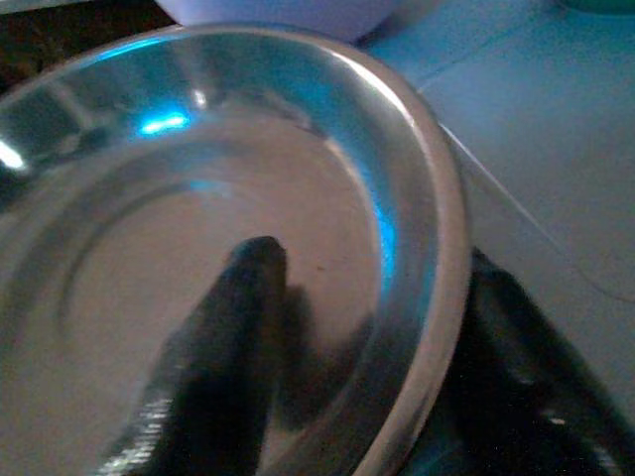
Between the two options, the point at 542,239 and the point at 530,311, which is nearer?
the point at 530,311

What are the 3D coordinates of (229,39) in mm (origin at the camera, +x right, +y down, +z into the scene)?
(-30, -67, 137)

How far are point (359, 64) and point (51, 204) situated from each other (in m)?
0.12

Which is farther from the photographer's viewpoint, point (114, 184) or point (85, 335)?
point (114, 184)

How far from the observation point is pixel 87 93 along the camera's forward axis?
15.1 centimetres

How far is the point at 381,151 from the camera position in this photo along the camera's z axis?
108 millimetres

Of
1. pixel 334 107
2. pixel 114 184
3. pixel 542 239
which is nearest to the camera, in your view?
pixel 542 239

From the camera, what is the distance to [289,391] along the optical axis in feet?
0.31

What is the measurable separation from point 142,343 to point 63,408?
25 millimetres

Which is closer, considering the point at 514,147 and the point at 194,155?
the point at 514,147

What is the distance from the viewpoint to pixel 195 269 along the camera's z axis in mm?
126

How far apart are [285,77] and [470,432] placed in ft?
0.37

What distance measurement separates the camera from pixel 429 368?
0.206ft

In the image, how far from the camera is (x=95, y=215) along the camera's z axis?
0.15 metres

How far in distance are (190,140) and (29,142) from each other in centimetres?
6.0

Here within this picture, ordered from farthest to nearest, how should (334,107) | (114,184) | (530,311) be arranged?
(114,184), (334,107), (530,311)

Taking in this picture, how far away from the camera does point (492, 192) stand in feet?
0.35

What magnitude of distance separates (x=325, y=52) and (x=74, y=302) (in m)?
0.12

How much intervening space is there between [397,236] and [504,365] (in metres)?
0.04

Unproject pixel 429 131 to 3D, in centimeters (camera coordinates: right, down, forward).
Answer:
(2.5, -2.3, 9.0)

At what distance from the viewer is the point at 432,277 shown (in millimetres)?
71

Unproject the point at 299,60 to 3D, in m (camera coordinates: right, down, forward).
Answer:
(-0.006, -0.055, 0.126)

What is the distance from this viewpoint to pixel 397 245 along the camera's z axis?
100 millimetres
